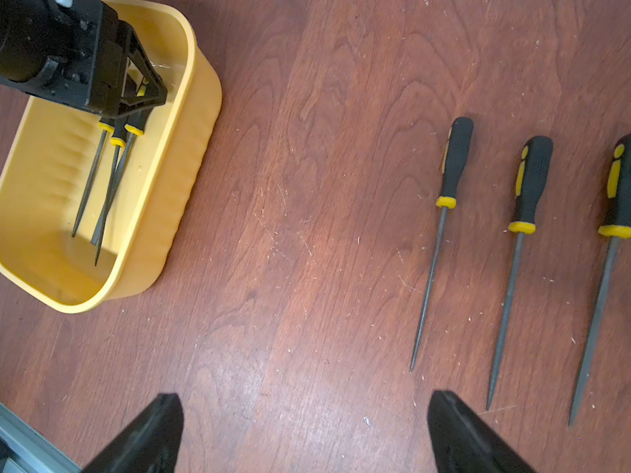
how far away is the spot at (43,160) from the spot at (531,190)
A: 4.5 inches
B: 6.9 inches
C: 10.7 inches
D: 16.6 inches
D

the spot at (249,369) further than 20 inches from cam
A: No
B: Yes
A

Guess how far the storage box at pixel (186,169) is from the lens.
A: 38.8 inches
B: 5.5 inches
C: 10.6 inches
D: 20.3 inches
C

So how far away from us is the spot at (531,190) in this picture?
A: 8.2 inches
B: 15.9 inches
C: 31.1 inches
A

